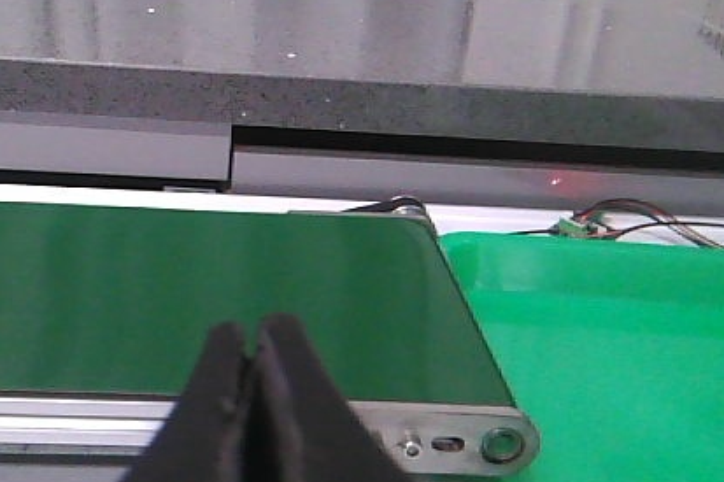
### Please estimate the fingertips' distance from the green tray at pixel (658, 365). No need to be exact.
~0.42 metres

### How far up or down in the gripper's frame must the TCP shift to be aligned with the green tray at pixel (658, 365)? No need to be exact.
down 0.20 metres

